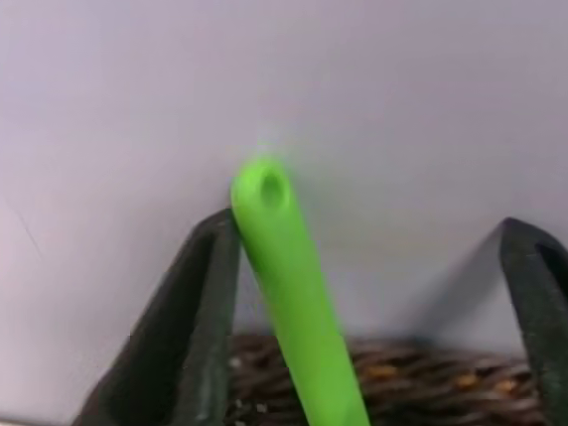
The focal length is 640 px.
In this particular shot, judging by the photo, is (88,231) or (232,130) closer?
(232,130)

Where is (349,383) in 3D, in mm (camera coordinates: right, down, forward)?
(16, 41, 150)

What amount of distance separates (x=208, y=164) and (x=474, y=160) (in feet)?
0.166

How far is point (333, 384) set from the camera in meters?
0.147

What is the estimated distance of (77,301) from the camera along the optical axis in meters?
0.182

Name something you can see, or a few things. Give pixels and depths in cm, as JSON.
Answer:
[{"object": "wall", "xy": [379, 41], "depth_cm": 9.8}]

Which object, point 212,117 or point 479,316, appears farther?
point 479,316

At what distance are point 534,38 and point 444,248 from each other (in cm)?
5.1

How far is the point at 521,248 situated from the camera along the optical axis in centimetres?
11.3

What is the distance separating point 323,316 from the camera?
141mm

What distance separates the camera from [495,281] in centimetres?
13.5

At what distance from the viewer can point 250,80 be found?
0.110 meters

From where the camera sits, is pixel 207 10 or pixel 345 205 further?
pixel 345 205

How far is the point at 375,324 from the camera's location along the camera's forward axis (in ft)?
0.520

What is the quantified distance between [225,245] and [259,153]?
0.019 meters

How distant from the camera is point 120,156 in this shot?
0.131 m

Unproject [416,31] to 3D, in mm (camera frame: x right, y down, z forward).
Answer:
(20, -27, 95)
